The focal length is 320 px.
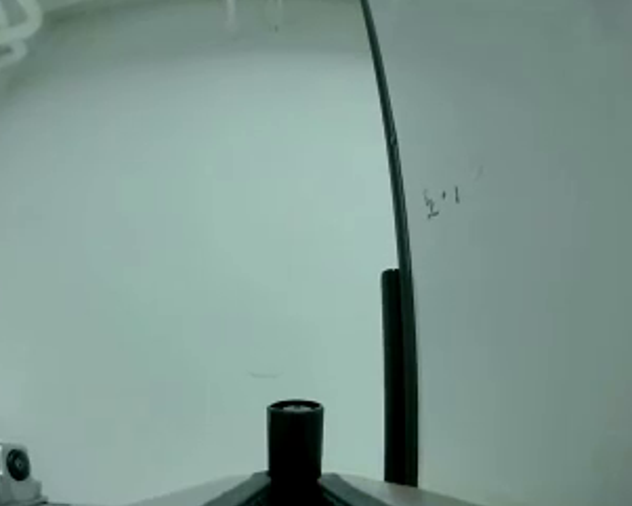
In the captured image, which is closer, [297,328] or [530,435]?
[530,435]

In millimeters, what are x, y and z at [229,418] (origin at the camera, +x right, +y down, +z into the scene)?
(-333, 643, 1095)

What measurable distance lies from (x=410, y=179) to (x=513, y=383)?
175 mm

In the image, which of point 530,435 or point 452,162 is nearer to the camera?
point 530,435

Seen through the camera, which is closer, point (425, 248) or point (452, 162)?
point (452, 162)

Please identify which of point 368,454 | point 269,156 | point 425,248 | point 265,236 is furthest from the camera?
point 269,156

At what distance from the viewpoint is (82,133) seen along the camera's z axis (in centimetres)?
150.3

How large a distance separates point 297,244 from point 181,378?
0.753 m

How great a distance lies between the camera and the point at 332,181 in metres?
1.566

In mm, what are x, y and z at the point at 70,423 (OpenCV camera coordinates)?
(-1034, 683, 981)

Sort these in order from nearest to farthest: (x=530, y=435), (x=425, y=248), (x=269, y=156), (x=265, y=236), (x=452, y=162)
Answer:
1. (x=530, y=435)
2. (x=452, y=162)
3. (x=425, y=248)
4. (x=265, y=236)
5. (x=269, y=156)

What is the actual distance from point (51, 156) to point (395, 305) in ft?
6.590

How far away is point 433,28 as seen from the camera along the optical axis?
0.662ft

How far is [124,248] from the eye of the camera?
1.290 m

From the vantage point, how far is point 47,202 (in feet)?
4.343

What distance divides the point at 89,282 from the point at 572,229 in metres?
1.565

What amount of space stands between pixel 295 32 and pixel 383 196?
1389 millimetres

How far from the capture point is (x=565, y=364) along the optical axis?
92 millimetres

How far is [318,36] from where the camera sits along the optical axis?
203.1 centimetres

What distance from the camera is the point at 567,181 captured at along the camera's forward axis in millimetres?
100

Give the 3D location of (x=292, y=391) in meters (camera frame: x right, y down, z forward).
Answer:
(-0.087, 0.547, 1.171)

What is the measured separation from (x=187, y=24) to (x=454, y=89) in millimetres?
2536

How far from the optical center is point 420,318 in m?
0.218
